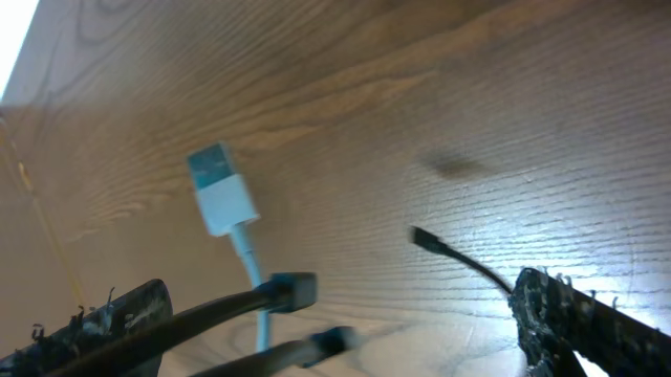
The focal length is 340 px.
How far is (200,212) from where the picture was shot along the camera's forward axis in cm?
41.6

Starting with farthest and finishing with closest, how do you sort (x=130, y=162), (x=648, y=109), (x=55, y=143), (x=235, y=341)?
1. (x=55, y=143)
2. (x=130, y=162)
3. (x=235, y=341)
4. (x=648, y=109)

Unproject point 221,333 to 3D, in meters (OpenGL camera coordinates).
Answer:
(-0.153, -0.203, -0.468)

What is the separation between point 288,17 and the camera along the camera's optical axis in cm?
27.0

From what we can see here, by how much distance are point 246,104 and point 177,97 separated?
0.11 metres

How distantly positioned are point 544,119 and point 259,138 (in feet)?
0.76

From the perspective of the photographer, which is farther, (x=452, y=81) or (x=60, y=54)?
(x=60, y=54)

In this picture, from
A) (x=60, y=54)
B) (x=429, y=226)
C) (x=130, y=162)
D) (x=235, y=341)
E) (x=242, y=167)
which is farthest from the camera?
(x=60, y=54)

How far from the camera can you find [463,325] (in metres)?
0.26

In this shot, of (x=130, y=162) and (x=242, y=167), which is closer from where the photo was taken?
(x=242, y=167)

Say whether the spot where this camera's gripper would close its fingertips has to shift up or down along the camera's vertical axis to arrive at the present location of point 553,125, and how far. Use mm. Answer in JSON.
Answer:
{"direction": "up", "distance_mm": 70}

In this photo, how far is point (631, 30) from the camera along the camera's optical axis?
0.16 metres

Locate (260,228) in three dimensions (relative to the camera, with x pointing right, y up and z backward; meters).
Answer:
(-0.076, -0.045, -0.360)

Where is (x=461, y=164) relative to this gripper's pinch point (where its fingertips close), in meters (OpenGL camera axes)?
(0.086, 0.049, -0.130)

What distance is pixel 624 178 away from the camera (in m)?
0.18

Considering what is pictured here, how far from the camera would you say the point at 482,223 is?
0.746ft

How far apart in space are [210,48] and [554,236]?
1.075 ft

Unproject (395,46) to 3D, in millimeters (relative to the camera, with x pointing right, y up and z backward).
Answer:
(43, 94, -229)

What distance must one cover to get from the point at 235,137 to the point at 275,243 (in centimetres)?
11.5

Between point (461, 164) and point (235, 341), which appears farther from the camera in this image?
point (235, 341)

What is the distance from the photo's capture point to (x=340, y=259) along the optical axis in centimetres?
30.8

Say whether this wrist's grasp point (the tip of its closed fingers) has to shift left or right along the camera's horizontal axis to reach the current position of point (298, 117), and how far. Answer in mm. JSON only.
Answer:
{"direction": "left", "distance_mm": 29}

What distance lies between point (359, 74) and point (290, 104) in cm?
7.1

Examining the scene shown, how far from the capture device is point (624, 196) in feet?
0.59

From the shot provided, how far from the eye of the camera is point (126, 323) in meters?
0.07

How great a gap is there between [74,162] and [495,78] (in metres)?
0.69

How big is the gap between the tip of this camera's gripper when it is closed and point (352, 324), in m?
0.25
